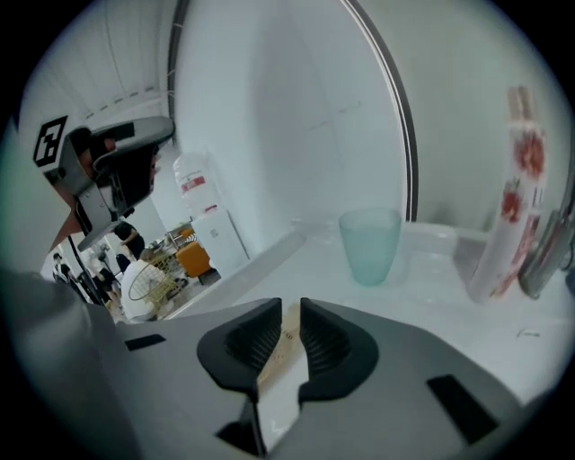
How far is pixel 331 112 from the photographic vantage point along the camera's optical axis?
0.651 feet

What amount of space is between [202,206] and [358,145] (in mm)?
1153

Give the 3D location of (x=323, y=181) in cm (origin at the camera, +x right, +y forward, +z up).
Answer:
(8.0, 30.5, 11.7)

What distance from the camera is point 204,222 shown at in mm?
987

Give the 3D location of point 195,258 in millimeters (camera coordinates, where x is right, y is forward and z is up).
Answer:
(-1455, 1825, -417)

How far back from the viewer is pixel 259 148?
1.334ft

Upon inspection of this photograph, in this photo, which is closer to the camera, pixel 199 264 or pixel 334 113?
pixel 334 113

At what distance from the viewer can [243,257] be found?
1272 mm

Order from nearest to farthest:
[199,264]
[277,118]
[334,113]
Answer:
[334,113] → [277,118] → [199,264]

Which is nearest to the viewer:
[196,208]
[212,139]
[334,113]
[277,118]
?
[334,113]

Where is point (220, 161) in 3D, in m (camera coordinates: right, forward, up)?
(-0.424, 0.724, 0.429)

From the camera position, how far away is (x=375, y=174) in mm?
215

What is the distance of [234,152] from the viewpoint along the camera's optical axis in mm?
548

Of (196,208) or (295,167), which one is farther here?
(196,208)

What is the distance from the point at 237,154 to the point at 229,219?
0.686 metres

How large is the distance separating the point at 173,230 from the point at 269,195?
4.496 metres

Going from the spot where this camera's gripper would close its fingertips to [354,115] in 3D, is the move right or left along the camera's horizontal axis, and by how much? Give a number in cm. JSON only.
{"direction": "right", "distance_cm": 11.6}

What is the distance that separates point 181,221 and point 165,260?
1195 mm

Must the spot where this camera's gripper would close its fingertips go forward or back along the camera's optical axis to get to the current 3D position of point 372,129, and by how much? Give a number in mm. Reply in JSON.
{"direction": "forward", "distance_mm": 64}

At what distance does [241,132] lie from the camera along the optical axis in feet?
1.426

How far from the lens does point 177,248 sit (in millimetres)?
3650

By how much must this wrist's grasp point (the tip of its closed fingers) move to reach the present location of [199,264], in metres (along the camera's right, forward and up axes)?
(-1.414, 1.777, -0.474)

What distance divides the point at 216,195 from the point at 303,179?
0.968m

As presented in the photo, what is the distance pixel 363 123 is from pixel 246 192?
0.585m

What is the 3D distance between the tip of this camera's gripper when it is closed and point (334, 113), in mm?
296

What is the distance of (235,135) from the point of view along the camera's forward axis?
0.469m

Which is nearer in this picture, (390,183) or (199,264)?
(390,183)
